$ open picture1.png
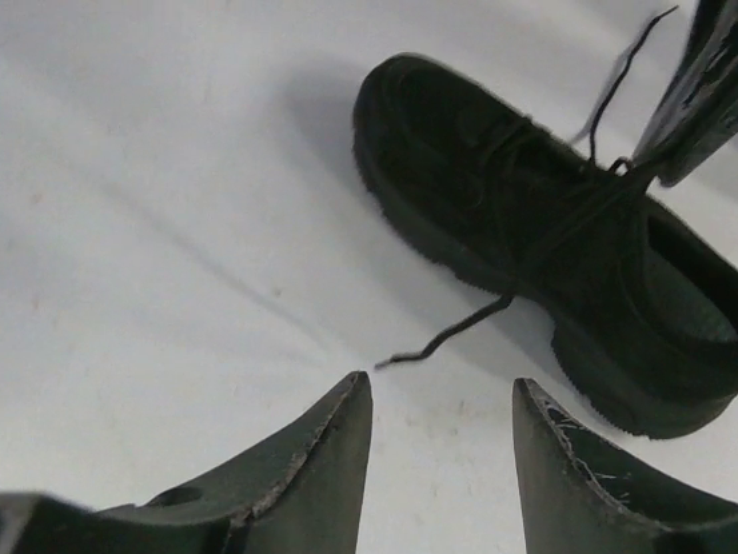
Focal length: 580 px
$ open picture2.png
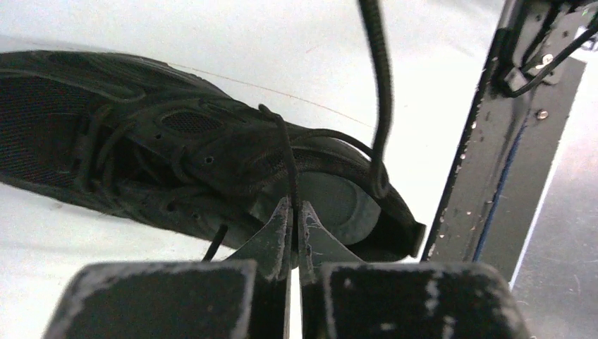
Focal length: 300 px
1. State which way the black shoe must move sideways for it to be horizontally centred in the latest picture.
Right
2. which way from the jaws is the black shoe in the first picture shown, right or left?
Right
